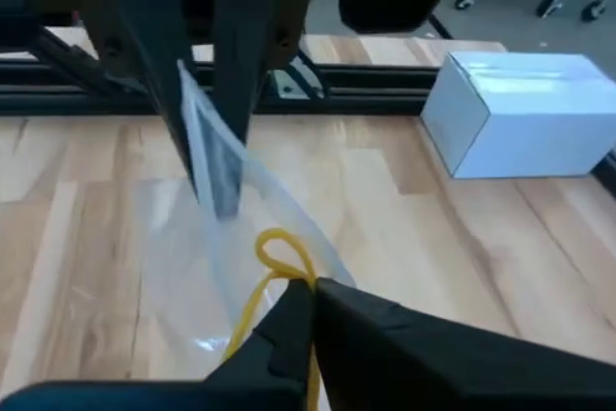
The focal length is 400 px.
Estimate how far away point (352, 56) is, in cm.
52.8
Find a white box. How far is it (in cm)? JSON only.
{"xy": [529, 113], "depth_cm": 34.7}
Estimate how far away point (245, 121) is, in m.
0.112
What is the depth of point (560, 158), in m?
0.396
